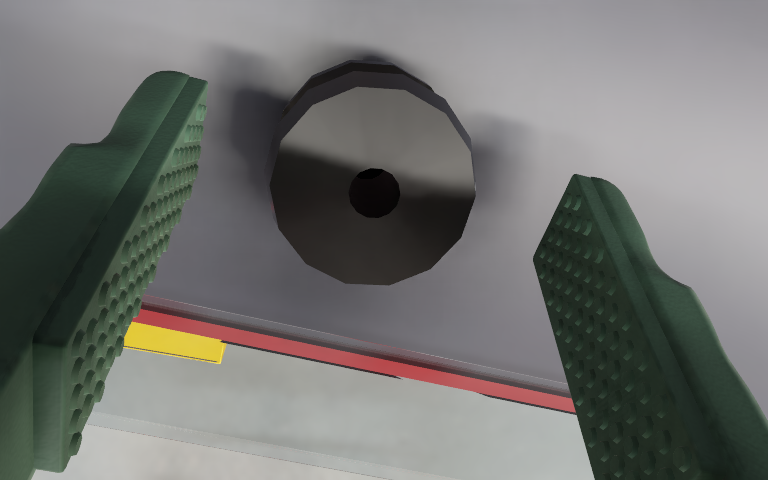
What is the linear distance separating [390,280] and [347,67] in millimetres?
51

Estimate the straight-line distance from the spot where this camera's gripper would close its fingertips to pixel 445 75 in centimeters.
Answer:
3.8

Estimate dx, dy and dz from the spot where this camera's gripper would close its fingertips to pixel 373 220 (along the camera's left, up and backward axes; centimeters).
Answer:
(0.2, -1.2, 0.8)

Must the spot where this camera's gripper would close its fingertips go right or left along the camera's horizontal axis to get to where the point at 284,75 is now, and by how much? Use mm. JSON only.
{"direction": "left", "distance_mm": 23}

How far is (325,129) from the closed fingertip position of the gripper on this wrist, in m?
0.017

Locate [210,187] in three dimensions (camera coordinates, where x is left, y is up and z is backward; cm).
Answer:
(4.3, 1.3, -17.6)

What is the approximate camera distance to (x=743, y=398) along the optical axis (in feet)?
0.307

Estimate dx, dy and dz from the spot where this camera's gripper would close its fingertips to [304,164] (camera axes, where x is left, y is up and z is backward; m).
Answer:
(0.015, -0.002, 0.011)

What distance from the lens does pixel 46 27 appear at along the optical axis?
0.162 meters

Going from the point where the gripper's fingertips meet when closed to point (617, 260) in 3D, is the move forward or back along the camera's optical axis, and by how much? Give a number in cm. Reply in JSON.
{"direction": "back", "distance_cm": 3.0}

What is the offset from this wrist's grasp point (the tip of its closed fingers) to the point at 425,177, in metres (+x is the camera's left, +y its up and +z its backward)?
(-0.008, -0.004, 0.009)

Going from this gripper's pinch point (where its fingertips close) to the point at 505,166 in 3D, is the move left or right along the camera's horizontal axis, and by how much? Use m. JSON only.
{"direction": "right", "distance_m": 0.031}

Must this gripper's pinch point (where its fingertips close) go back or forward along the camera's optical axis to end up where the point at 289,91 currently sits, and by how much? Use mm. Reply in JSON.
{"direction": "forward", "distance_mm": 24}

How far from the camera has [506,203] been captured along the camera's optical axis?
0.182m

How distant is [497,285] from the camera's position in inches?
7.45

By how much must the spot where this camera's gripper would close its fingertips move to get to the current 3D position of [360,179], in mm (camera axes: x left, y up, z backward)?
(5, -2, -21)

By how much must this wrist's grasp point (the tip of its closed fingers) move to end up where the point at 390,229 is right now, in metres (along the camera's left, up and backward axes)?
(-0.001, -0.014, 0.007)

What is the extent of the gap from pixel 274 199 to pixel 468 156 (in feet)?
0.125

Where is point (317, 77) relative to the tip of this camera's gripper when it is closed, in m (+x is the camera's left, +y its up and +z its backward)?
(0.015, 0.021, -0.016)

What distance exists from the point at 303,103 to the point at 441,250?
3.9 centimetres
